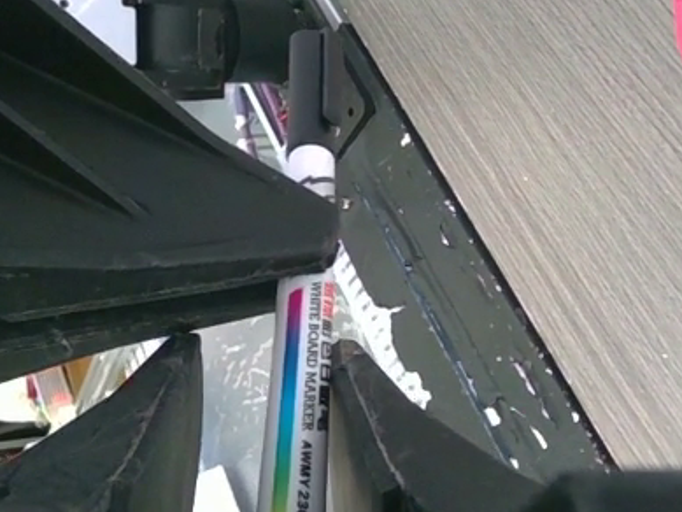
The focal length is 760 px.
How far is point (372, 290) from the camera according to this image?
0.53 metres

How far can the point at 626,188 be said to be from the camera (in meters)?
0.37

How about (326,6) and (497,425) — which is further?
(326,6)

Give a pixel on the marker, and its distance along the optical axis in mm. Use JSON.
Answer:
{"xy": [290, 491], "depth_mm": 113}

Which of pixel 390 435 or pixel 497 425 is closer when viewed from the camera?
pixel 390 435

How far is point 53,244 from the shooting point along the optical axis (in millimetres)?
114

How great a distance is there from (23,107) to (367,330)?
431mm

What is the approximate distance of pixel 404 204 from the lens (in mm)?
501

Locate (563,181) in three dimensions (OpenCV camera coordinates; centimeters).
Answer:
(11.4, -3.9, 40.3)

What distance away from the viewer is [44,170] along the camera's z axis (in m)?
0.12

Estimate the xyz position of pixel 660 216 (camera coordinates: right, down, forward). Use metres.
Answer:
(0.147, -0.018, 0.363)

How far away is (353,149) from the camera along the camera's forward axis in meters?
0.54

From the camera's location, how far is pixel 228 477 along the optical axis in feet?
2.43

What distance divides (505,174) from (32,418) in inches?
113.88

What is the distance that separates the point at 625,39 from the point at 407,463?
33.4cm

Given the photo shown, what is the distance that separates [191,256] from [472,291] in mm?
356

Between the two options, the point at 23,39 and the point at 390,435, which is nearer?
the point at 390,435

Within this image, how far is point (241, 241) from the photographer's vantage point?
0.421ft
